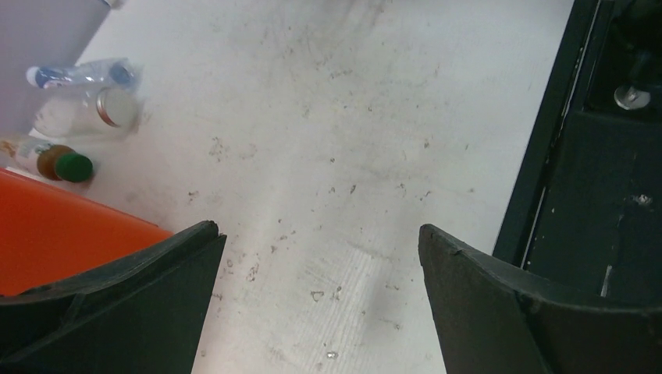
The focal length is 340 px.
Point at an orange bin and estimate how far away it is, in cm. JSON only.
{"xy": [67, 234], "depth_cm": 27.3}
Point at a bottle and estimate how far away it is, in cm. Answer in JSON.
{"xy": [111, 72], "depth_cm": 49.3}
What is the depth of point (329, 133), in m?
0.412
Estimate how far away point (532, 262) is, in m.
0.316
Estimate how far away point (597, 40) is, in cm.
36.5
